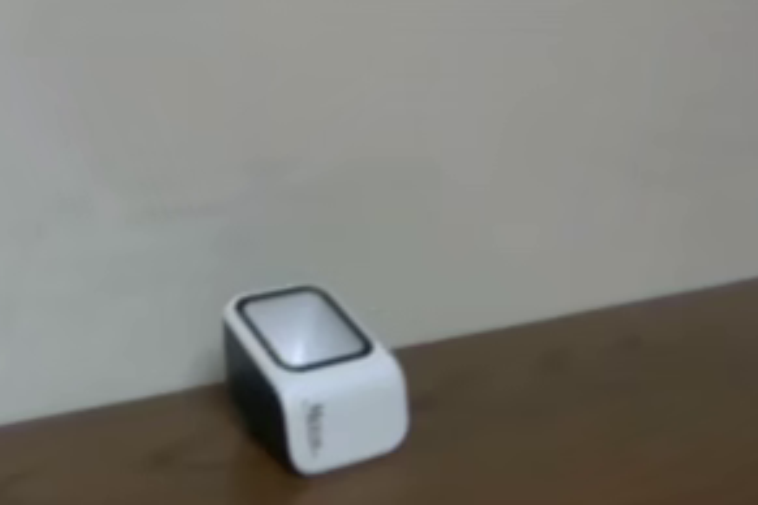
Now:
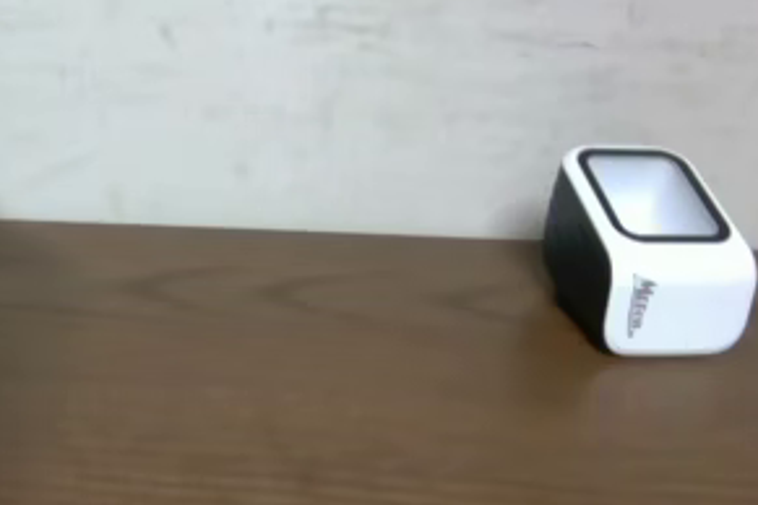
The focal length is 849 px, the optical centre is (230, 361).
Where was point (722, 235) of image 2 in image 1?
[367, 350]
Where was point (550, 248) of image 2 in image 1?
[235, 389]
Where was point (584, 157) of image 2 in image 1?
[241, 306]
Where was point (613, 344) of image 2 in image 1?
[303, 468]
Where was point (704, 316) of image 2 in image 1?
[370, 422]
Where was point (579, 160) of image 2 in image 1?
[237, 309]
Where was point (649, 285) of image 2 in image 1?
[318, 407]
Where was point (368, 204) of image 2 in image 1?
[67, 384]
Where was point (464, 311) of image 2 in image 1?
[171, 468]
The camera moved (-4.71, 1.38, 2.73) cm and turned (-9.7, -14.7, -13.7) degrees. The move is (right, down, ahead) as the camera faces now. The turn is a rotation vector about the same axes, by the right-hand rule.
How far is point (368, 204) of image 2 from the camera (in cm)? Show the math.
Match in image 1: (67, 384)
Lens distortion: small
With the camera's turn undone = (67, 384) rotated by (9.7, 14.7, 13.7) degrees = (301, 227)
Disparity in x = 301 - 368 = -67 px
Pixels from centre = 301 - 230 = 71 px
Depth = (focal length · move right - pixels from centre · move ahead) / disparity = (849 · (-4.71) - 71 · 2.73) / (-67) = (-3998.79 - 193.83) / (-67) = -4192.62 / (-67) = 62.6 cm
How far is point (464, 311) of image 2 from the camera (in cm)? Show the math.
Match in image 1: (171, 468)
Lens distortion: small
With the camera's turn undone = (171, 468) rotated by (9.7, 14.7, 13.7) degrees = (382, 334)
Disparity in x = 382 - 464 = -82 px
Pixels from centre = 382 - 230 = 152 px
Depth = (focal length · move right - pixels from centre · move ahead) / disparity = (849 · (-4.71) - 152 · 2.73) / (-82) = (-3998.79 - 414.96) / (-82) = -4413.75 / (-82) = 53.8 cm
